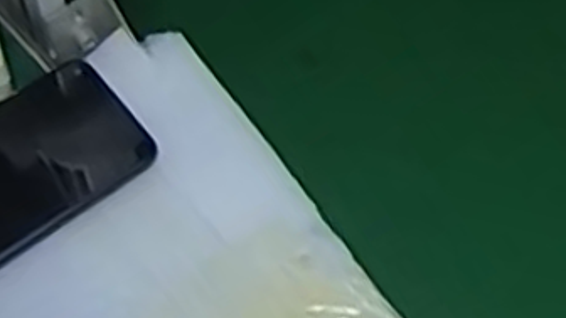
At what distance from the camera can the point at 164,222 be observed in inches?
21.67

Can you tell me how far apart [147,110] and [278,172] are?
0.250 feet

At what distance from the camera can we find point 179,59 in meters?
0.593

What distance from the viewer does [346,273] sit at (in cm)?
54.0

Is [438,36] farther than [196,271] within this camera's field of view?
Yes

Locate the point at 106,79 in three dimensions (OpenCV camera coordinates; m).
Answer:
(-0.093, -0.042, 0.588)

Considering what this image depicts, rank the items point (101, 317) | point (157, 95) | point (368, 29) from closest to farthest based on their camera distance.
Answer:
point (101, 317) → point (157, 95) → point (368, 29)

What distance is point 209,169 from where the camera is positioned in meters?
0.564

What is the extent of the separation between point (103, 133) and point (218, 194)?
0.458ft

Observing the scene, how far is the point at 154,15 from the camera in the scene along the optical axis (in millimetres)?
592

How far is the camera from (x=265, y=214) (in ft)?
1.815

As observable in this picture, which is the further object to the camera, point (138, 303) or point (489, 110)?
point (489, 110)

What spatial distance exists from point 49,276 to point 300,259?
121 mm

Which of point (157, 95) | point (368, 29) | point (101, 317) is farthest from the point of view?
point (368, 29)

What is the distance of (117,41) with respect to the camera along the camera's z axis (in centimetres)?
59.4

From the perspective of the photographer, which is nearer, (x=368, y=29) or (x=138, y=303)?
(x=138, y=303)

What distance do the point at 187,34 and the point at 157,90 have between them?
4.1cm

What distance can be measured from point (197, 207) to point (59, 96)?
13.7 centimetres

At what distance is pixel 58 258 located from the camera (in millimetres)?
541

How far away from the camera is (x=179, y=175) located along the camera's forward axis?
56.2 centimetres

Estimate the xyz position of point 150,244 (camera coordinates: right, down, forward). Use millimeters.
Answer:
(-64, 42, 545)

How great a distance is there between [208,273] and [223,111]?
89 millimetres

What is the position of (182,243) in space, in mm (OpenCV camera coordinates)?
(-49, 41, 546)
